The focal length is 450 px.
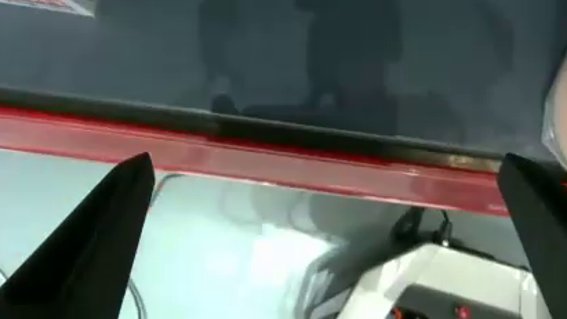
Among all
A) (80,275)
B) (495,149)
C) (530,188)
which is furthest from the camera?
(495,149)

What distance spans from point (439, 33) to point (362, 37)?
0.033 metres

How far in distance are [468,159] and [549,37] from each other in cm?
6.2

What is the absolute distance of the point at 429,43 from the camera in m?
0.194

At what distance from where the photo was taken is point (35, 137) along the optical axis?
0.672 feet

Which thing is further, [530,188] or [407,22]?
[407,22]

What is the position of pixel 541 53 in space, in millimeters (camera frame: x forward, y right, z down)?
(194, 112, -46)

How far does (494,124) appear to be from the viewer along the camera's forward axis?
19.4 cm

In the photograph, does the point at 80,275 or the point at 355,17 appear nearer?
the point at 80,275

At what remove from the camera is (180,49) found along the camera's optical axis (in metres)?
0.195

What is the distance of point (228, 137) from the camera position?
204 millimetres

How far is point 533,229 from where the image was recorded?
0.109 m

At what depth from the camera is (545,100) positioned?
193 mm

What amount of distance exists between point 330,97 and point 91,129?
0.345ft

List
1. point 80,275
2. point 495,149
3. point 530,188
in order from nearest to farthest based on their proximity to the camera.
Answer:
point 80,275 → point 530,188 → point 495,149

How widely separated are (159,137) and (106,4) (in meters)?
0.059

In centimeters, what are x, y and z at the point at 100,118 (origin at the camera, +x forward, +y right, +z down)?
(20.5, -8.2, -1.8)

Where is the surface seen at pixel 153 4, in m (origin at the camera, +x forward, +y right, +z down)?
(0.195, -0.054, -0.065)

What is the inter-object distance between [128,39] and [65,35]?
27mm

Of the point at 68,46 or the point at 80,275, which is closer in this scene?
the point at 80,275

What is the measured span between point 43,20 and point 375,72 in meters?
0.143

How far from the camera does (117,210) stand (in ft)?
0.352

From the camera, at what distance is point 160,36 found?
19.5 cm
